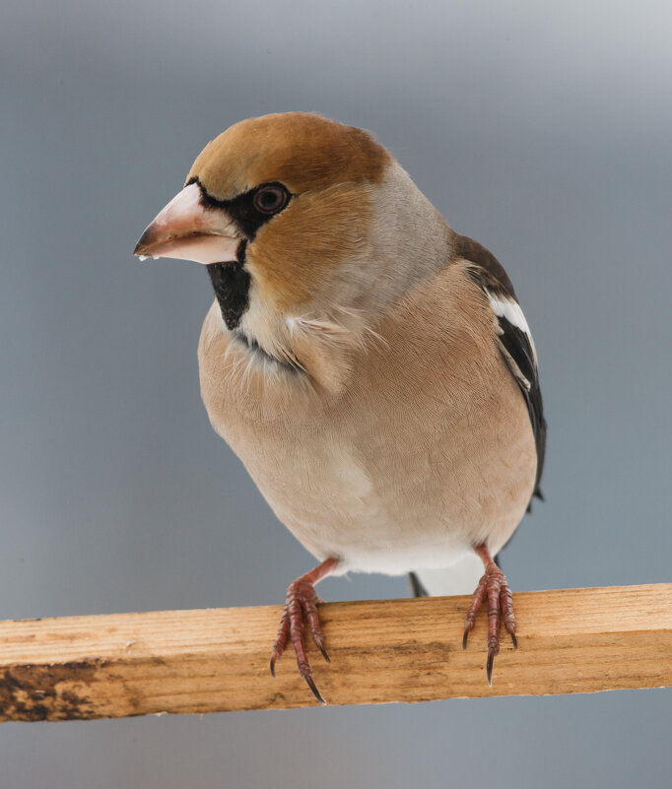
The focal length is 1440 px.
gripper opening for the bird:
2.6in
